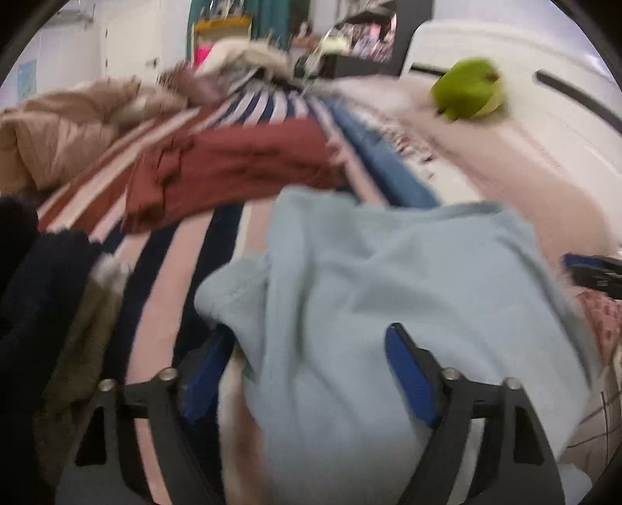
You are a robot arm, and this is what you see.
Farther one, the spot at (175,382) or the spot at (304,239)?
the spot at (304,239)
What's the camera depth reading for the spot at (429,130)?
roughly 19.4 in
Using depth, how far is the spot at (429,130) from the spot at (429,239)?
roughly 18.4 in
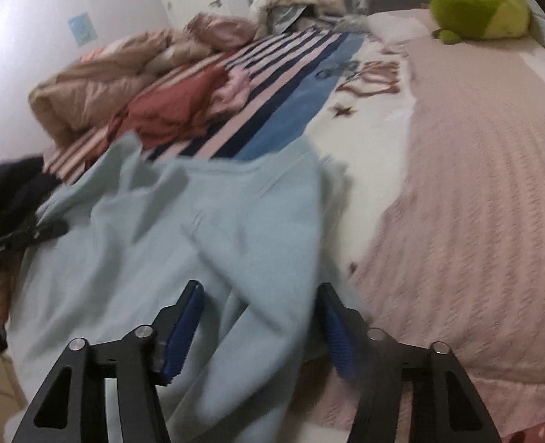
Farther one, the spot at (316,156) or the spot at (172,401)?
the spot at (316,156)
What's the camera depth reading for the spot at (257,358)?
roughly 3.4 in
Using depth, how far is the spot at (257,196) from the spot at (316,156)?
roughly 2.1 in
